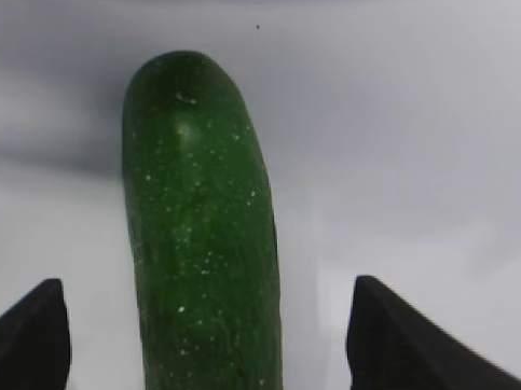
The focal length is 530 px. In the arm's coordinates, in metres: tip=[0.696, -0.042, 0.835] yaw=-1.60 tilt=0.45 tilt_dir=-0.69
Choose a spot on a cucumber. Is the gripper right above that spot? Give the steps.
Cucumber: pixel (196, 189)
Going straight down, the gripper lands at: (196, 302)
Gap right in the picture ≈ 0.002 m
Gap up in the picture ≈ 0.028 m
Picture right, in the arm's axes = (cos(yaw), sin(yaw)) = (cos(-1.60), sin(-1.60)) = (-0.029, -1.000)
Picture up, in the arm's axes = (-sin(yaw), cos(yaw)) = (1.000, -0.029)
Move = gap right × picture right + gap up × picture up = 0.002 × (-0.029, -1.000) + 0.028 × (1.000, -0.029) = (0.028, -0.003) m
Goal = tip + move = (0.696, -0.042) + (0.028, -0.003) = (0.724, -0.045) m
Length of the move = √(0.028² + (-0.003)²) = 0.028 m
Lined up (within 0.02 m)? 0.028 ≥ 0.02, so no
